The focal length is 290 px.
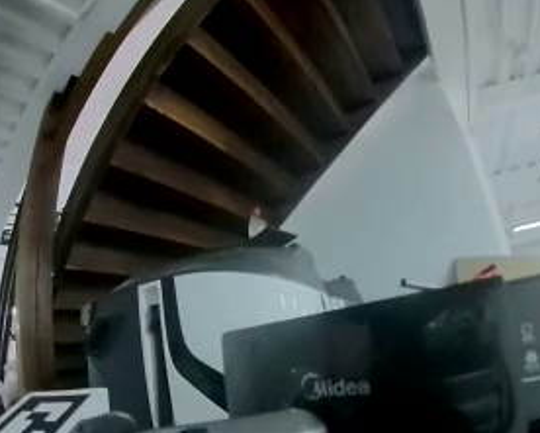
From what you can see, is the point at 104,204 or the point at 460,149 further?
the point at 460,149

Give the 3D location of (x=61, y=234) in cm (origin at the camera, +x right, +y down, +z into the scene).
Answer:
(-97.5, 3.7, 127.1)

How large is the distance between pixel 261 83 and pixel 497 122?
2.479m

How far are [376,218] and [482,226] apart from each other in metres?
0.634

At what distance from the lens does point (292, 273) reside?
65.9 cm

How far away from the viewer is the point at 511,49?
177.9 centimetres

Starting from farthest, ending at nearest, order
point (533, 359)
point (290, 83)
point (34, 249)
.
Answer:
1. point (290, 83)
2. point (34, 249)
3. point (533, 359)

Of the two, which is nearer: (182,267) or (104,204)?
(182,267)

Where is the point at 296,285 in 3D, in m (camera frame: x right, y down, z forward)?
(0.057, 0.149, 0.635)

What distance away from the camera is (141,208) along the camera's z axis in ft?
4.952

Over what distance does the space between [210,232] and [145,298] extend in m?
1.230

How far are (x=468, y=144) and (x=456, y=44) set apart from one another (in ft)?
2.071

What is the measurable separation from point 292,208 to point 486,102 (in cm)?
186.1

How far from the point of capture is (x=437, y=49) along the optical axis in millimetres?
1633

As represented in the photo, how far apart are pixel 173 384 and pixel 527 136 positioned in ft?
12.887

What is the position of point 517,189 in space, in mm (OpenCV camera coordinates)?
(3390, -576, 3386)

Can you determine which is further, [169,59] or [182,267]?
[169,59]

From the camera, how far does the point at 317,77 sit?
1610mm

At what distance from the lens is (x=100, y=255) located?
56.83 inches

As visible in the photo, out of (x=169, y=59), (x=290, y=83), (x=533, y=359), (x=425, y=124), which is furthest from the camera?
(x=425, y=124)

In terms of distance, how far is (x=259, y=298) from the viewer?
58.4cm

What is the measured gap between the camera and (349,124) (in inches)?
75.78

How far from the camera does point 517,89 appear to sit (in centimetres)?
201.7
